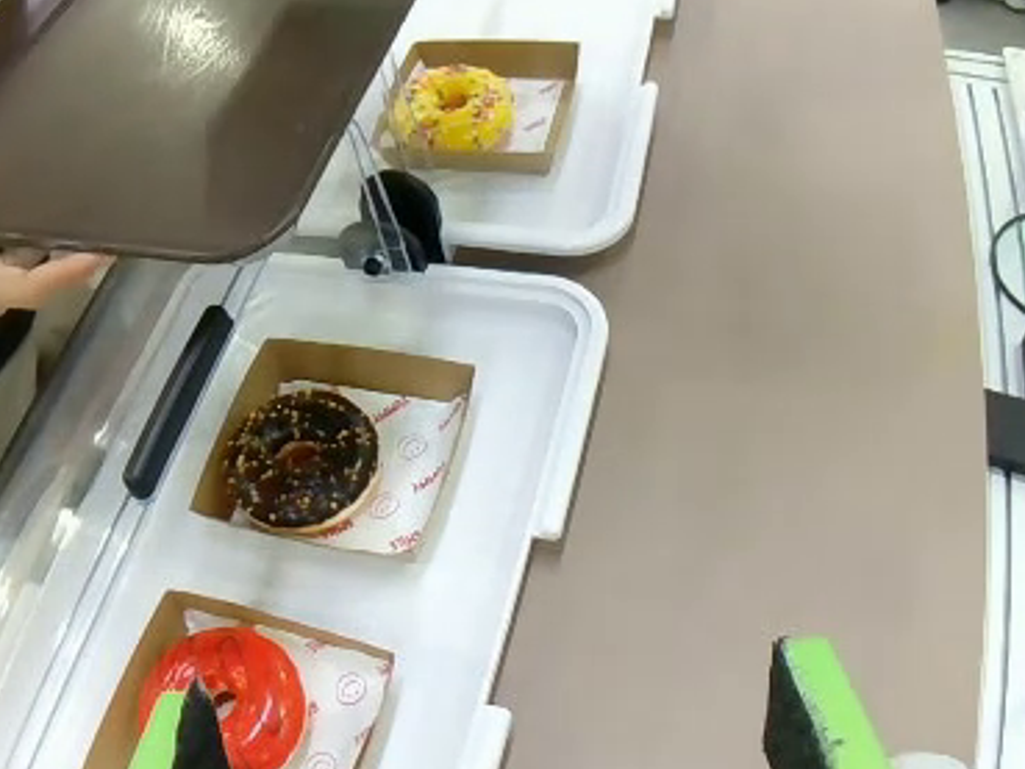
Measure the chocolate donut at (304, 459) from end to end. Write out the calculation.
Physical span ≈ 9.1 cm
Edge pixels: (226, 460), (376, 460)
Span in the image = 376 - 226 = 150 px
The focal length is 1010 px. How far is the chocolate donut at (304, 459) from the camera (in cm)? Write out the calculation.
Depth = focal length * physical span / span in the image = 1010 * 9.1 / 150 = 61.3 cm
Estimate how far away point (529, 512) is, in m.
0.56
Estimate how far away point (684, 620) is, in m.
0.52
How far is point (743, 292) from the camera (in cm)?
63.2
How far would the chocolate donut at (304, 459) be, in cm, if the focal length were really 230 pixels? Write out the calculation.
Depth = focal length * physical span / span in the image = 230 * 9.1 / 150 = 14.0 cm
